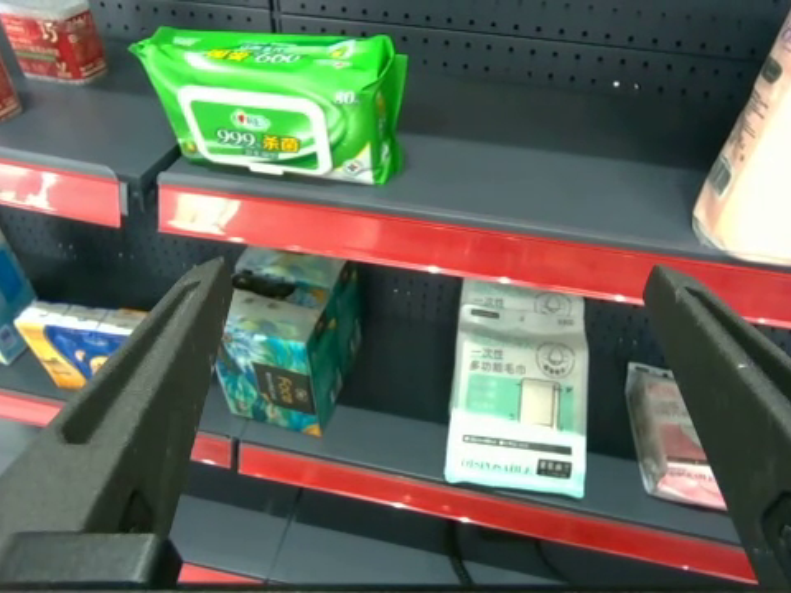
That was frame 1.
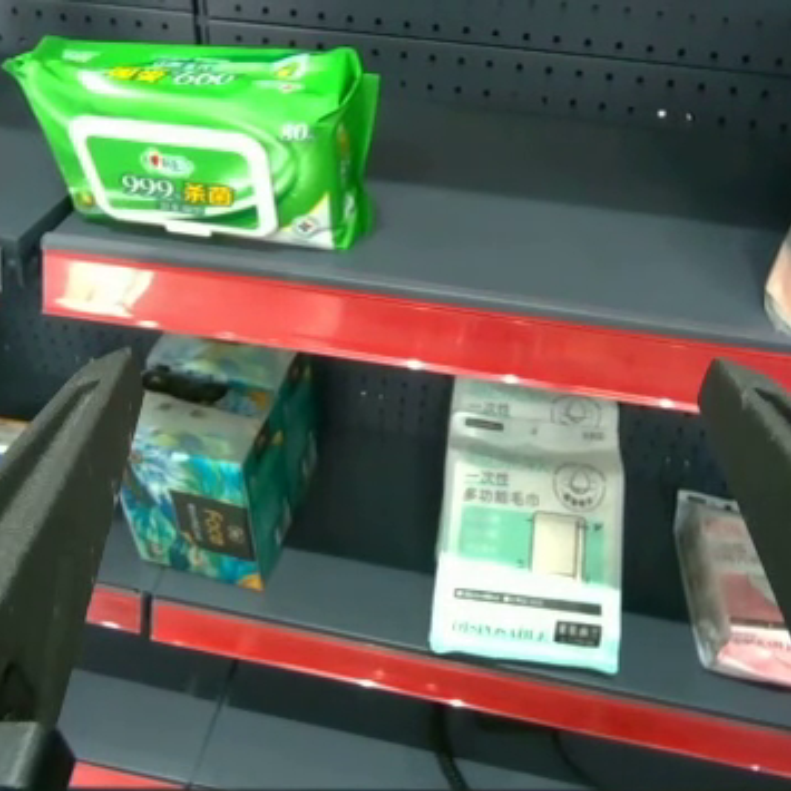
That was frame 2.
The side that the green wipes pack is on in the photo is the left.
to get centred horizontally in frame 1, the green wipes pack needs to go right.
